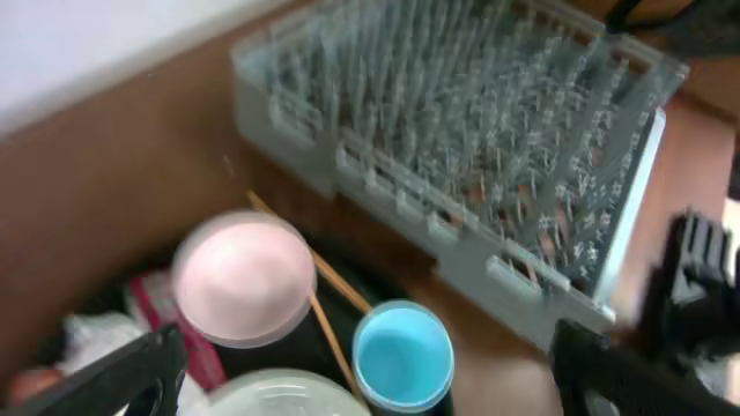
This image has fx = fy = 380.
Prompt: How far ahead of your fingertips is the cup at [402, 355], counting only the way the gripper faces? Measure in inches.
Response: 6.5 in

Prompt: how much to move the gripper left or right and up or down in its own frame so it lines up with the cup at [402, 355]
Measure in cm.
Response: 2.8 cm to the right / 18.6 cm down

